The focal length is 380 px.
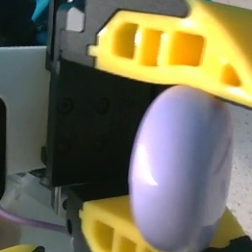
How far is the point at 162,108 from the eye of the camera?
9.6cm

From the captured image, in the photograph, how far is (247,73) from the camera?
0.09m

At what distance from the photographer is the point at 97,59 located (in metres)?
0.13

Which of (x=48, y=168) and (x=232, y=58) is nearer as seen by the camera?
(x=232, y=58)

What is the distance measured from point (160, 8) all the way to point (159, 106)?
0.03 metres

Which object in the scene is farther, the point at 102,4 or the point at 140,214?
the point at 102,4

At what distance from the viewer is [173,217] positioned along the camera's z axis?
0.09 meters

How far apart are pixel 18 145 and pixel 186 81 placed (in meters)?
0.09

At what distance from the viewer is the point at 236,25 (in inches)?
3.62

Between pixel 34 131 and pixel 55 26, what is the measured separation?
0.04 m

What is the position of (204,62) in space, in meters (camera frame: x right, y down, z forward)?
(0.021, -0.017, 0.097)

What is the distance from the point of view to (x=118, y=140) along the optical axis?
162 millimetres

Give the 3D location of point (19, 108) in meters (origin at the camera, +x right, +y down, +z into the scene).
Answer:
(-0.041, -0.007, 0.156)

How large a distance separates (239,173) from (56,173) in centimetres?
31.0

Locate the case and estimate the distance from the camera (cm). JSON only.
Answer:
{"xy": [181, 168], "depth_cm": 8.8}

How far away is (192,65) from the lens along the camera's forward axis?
10.2 cm

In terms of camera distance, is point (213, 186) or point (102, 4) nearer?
point (213, 186)

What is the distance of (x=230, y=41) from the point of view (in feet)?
0.29
